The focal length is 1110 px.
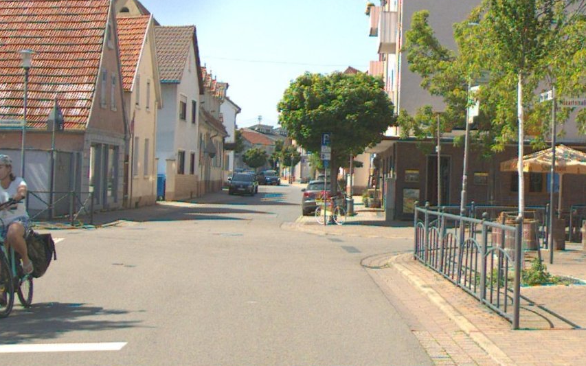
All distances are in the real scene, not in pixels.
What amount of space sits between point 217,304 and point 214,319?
1507 mm

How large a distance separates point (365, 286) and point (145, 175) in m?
34.3

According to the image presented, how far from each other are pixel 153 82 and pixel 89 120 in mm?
12466

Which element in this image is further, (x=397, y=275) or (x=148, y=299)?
(x=397, y=275)

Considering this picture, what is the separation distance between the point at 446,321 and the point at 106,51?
30.7 m

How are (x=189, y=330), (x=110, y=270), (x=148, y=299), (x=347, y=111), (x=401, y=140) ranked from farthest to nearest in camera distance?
(x=401, y=140) > (x=347, y=111) > (x=110, y=270) > (x=148, y=299) > (x=189, y=330)

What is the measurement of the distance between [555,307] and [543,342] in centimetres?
253

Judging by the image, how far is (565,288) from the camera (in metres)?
14.2

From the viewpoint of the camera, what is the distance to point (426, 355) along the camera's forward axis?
906 cm

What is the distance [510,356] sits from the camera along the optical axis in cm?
902

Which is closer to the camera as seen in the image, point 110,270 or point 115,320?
point 115,320

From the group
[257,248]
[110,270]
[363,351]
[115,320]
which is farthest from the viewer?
[257,248]

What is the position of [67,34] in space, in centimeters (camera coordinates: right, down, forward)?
(-812, -511, 4044)

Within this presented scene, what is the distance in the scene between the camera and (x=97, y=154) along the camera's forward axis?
4031cm

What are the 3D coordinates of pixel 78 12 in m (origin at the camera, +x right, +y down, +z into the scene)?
(-7.81, -5.92, 40.88)

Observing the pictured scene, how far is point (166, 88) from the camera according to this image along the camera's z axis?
57.6 m

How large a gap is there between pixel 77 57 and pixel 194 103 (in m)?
25.6

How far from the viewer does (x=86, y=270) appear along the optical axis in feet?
60.0

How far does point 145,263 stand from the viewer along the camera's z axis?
19.7 metres

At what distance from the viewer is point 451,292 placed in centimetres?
1391

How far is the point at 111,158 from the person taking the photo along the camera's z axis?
137 feet

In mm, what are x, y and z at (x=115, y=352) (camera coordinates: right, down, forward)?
(-1478, 1347, 9361)

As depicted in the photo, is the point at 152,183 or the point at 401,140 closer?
the point at 401,140
